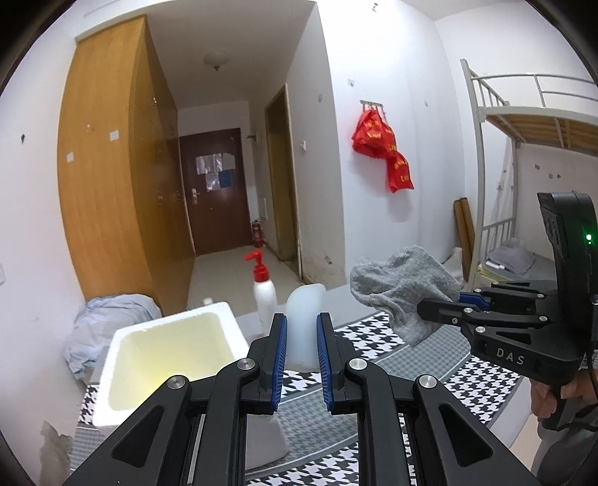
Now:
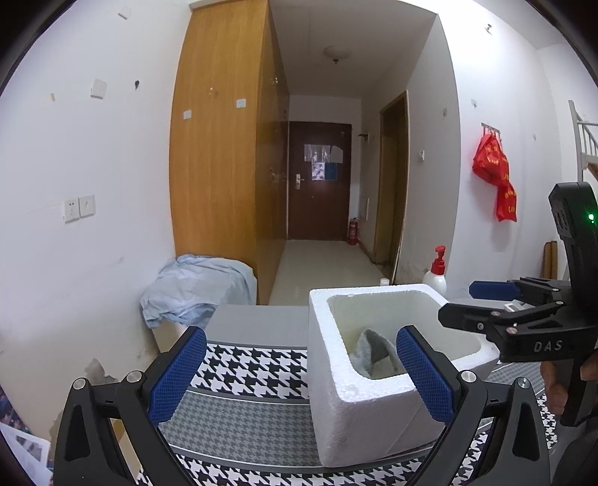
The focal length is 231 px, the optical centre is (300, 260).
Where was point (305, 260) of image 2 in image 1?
[214, 273]
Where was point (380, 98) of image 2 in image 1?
[264, 96]
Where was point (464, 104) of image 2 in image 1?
[339, 87]
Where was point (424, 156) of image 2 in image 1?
[305, 146]
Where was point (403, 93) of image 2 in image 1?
[282, 87]
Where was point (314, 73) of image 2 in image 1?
[197, 83]
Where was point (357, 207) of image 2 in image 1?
[257, 209]
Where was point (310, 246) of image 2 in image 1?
[218, 258]
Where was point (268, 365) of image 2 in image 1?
hidden
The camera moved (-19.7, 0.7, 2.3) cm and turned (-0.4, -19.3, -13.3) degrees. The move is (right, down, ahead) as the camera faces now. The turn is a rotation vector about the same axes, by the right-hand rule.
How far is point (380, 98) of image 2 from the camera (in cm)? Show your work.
In image 1: (264, 96)
Lens distortion: too large to triangulate
Depth: about 231.4 cm
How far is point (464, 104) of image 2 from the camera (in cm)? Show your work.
In image 1: (339, 87)
Lens distortion: too large to triangulate
Depth: about 94.8 cm
